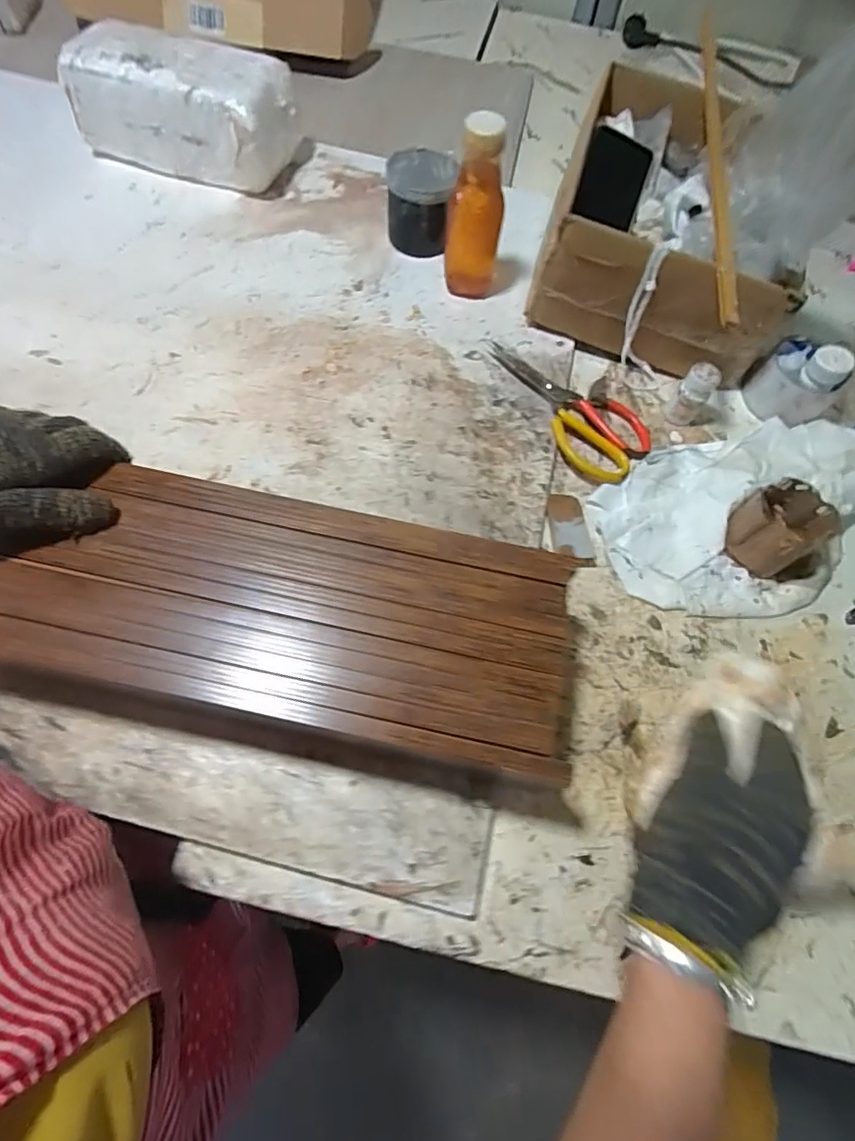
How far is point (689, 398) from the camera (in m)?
0.536
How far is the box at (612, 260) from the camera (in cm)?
58.5
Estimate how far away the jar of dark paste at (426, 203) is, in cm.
61.2
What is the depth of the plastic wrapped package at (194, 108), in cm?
63.3
